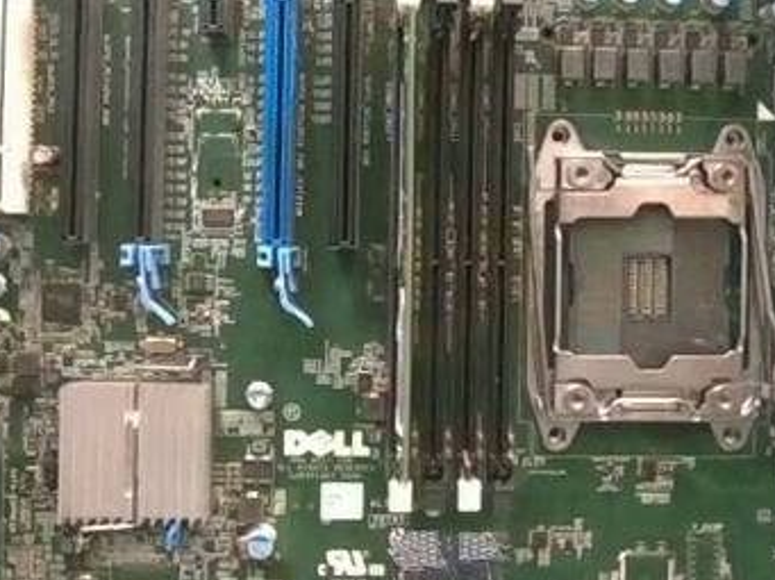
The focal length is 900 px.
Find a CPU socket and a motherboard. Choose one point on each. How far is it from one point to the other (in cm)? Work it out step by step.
CPU socket: pixel (644, 294), depth ≈ 28.1 cm
Motherboard: pixel (412, 187), depth ≈ 27.4 cm
Offset in the image plane ≈ 8.0 cm
Depth offset = 28.1 − 27.4 = 0.7 cm
Total distance = √(offset in the image plane² + depth offset²) = √(8.0² + 0.7²) = 8.0 cm
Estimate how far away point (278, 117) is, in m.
0.273
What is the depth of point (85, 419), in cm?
26.7
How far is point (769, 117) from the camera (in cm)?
28.6
